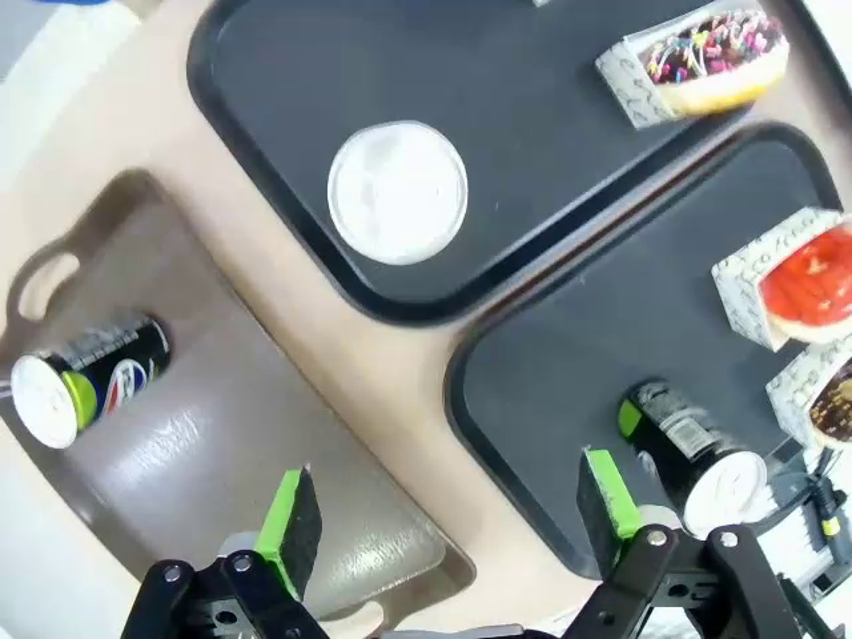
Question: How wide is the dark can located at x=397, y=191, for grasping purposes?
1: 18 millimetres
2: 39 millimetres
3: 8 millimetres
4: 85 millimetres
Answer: 4

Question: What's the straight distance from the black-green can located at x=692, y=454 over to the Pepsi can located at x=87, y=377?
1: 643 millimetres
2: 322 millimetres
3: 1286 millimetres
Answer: 2

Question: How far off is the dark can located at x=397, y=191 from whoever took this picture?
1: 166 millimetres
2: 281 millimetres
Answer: 2

